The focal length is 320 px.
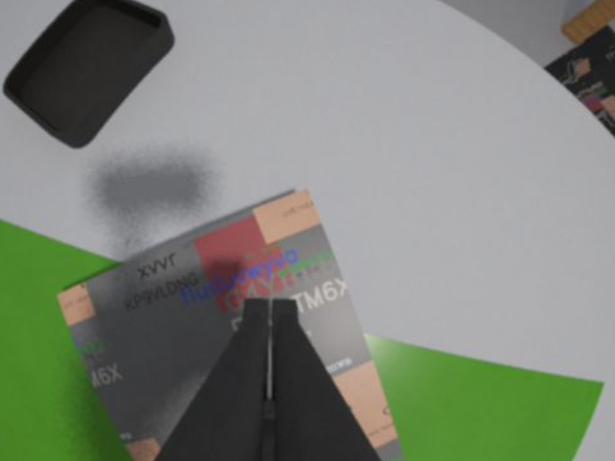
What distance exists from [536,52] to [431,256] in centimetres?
204.0

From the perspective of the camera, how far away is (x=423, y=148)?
8.41 inches

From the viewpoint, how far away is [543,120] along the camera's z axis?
9.38 inches

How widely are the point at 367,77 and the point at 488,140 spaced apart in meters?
0.106

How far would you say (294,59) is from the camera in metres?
0.207

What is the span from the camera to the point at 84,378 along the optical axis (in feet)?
0.539

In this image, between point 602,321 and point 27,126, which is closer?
point 27,126

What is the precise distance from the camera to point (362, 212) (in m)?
0.202

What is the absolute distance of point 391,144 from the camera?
21.0 centimetres

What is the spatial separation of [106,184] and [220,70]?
0.109m

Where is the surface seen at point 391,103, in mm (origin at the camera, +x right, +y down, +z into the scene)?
(61, -90, 214)

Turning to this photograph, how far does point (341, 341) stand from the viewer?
0.573 feet

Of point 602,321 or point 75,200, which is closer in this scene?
point 75,200

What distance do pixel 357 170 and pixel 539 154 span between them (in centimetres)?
17.9

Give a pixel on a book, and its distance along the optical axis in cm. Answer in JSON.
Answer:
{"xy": [196, 308], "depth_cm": 16.5}

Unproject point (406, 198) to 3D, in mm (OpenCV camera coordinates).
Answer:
(66, -22, 208)

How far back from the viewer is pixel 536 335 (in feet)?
0.709

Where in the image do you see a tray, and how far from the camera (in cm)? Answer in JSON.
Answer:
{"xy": [88, 64], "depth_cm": 18.3}
